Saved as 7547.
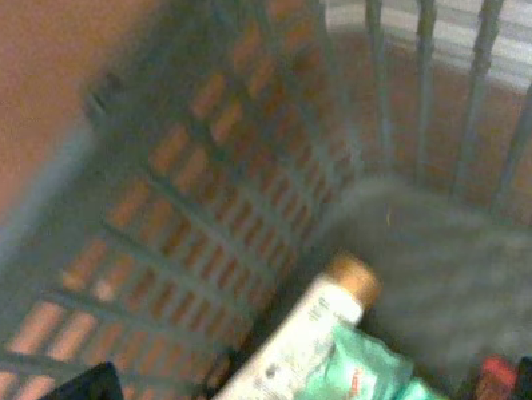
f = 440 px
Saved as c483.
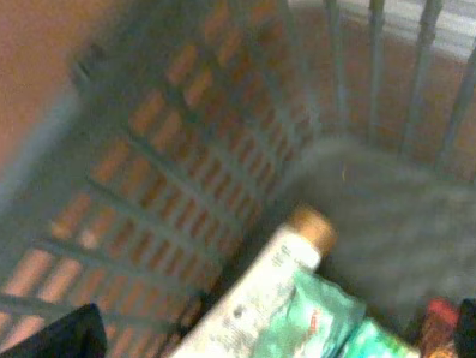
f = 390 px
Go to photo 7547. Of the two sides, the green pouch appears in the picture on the right.
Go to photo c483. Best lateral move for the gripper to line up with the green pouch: right.
